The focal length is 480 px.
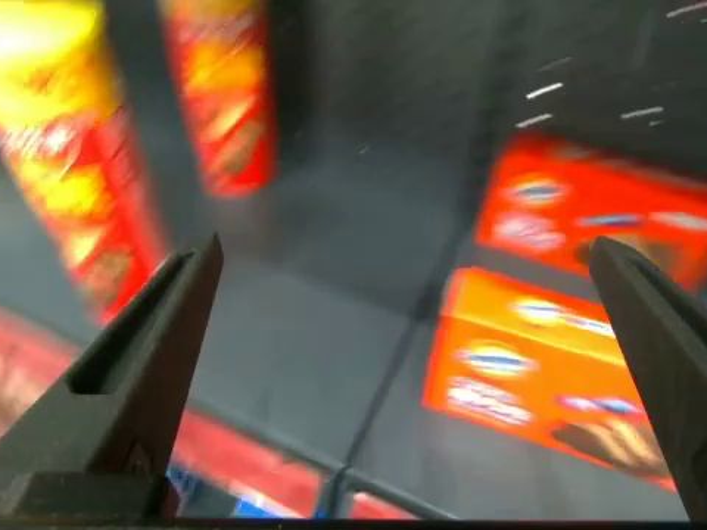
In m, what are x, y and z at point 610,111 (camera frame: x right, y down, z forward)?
(0.213, -0.128, 0.389)

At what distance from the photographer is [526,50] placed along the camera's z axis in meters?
0.385

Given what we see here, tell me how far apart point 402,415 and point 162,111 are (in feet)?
1.491

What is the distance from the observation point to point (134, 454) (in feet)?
0.252

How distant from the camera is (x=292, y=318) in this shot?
0.376m

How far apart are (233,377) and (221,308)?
64 millimetres

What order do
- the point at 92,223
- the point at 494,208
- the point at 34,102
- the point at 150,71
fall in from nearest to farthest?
the point at 34,102
the point at 92,223
the point at 494,208
the point at 150,71

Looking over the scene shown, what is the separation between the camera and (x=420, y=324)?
0.377m

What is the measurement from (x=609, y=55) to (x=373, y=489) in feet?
1.176

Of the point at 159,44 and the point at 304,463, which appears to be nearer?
the point at 304,463

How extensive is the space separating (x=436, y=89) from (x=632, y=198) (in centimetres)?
19.3

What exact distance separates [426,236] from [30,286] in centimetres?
33.0

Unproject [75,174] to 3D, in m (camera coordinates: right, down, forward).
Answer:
(-0.155, -0.051, 0.276)

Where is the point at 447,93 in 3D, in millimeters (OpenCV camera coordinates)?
(85, -156, 434)

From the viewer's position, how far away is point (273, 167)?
0.503 meters

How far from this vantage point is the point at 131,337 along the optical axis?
89 mm

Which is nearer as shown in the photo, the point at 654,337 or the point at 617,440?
the point at 654,337

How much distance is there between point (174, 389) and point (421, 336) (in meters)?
0.291

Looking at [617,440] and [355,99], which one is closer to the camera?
[617,440]

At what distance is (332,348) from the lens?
359 millimetres

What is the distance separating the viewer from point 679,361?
83 millimetres

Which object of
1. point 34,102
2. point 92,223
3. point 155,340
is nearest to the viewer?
point 155,340

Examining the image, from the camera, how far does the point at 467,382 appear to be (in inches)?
11.76
